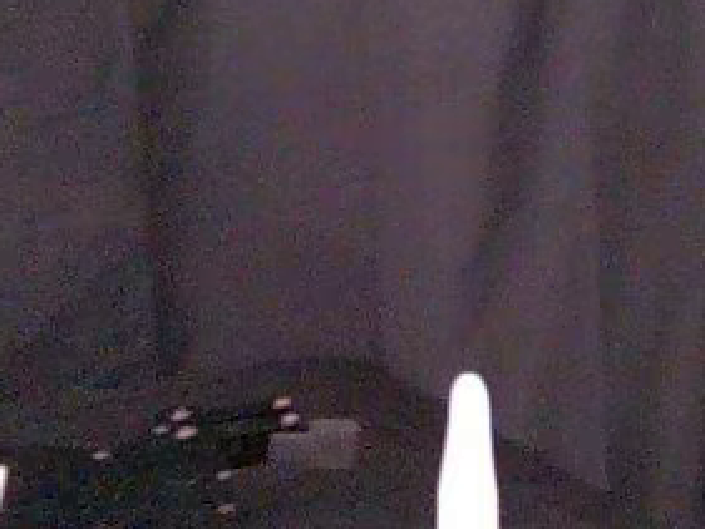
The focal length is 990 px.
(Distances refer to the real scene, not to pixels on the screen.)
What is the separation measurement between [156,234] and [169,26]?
6.36 inches

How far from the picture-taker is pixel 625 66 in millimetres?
821

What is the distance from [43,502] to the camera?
0.332 m

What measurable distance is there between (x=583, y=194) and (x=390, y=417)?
273mm

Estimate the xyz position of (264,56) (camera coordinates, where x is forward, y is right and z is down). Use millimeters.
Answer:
(777, -69, -164)

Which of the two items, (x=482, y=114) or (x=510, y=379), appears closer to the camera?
(x=482, y=114)

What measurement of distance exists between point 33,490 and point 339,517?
27.3 cm

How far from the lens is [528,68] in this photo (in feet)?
2.705

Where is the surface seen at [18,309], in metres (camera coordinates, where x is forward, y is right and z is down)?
(0.749, -0.248, 0.033)

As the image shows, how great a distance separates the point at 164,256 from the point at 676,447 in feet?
1.545

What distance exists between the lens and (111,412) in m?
0.754

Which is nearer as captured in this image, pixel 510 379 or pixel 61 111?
pixel 61 111

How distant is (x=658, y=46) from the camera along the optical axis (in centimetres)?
81.1

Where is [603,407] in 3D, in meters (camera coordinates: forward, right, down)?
(0.891, 0.228, 0.129)

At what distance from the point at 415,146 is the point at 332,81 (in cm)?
9.0

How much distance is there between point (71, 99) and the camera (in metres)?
0.726

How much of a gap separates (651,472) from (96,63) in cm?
58.4

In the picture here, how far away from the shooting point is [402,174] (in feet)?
2.736

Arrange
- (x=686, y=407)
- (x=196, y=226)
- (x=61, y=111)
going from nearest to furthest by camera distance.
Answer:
(x=61, y=111)
(x=196, y=226)
(x=686, y=407)

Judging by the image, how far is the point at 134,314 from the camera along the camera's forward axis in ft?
2.590

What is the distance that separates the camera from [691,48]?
0.802 metres

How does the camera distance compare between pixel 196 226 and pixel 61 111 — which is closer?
pixel 61 111

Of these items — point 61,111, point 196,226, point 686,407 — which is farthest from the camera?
point 686,407
